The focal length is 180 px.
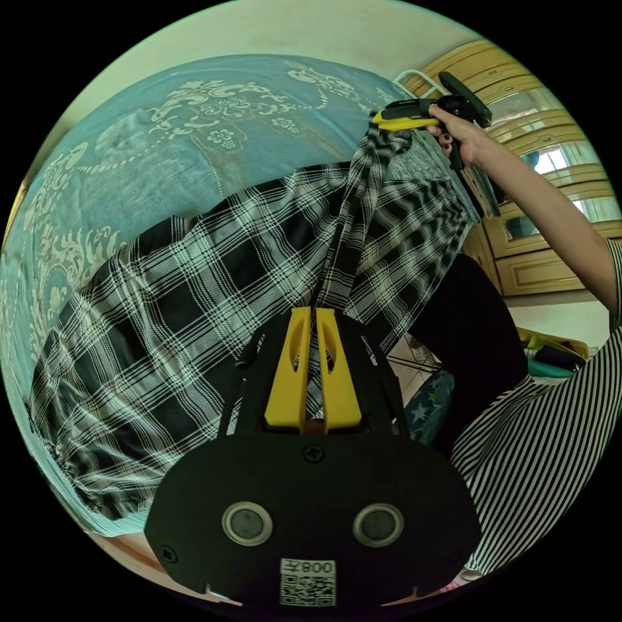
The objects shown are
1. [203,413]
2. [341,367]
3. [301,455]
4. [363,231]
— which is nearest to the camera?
[301,455]

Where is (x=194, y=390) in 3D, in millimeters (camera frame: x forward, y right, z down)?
(134, -106, 65)

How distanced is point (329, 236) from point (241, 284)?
4.19 inches

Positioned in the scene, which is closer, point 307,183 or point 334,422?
point 334,422

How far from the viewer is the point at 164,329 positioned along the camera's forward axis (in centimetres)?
12.6

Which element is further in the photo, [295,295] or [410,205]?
[410,205]

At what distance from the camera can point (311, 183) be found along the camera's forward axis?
0.183 m

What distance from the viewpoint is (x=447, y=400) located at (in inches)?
9.65

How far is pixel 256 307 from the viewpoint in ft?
0.531

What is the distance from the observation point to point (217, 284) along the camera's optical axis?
0.484 feet

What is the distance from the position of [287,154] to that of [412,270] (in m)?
0.234

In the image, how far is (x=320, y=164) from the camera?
0.195m

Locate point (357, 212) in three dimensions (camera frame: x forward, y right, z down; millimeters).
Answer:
(197, 53, -127)

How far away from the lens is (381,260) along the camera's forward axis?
214 millimetres

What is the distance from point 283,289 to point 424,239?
0.810 ft

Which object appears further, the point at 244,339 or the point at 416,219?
the point at 416,219

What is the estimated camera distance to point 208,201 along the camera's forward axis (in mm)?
147

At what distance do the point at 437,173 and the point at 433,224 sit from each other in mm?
214

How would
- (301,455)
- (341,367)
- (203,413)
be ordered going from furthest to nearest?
(203,413), (341,367), (301,455)

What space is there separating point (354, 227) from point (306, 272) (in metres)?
0.083

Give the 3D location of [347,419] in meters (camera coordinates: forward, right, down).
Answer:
(0.062, 0.013, 0.039)

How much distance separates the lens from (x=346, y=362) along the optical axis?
3.29 inches

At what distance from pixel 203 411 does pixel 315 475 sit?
144 mm
